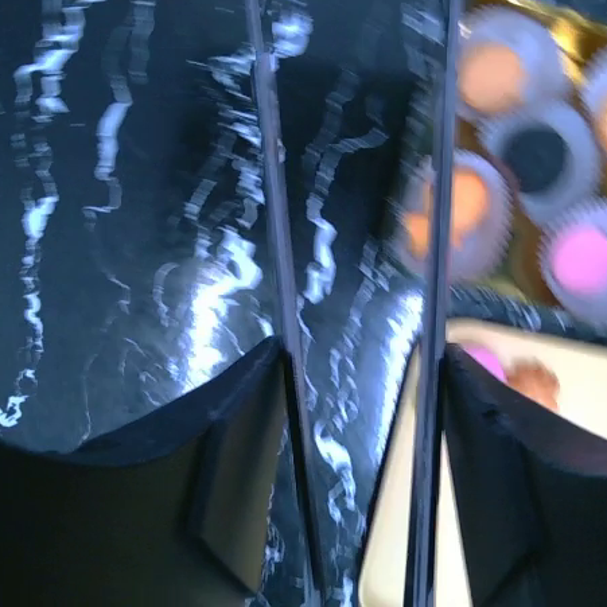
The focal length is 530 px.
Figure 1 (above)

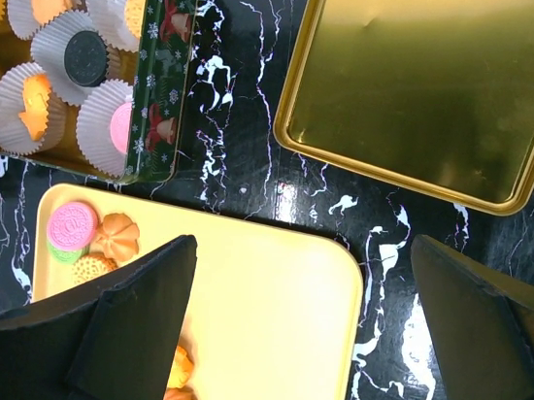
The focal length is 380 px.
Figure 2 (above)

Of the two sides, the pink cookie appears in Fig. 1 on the right.
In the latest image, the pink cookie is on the left.
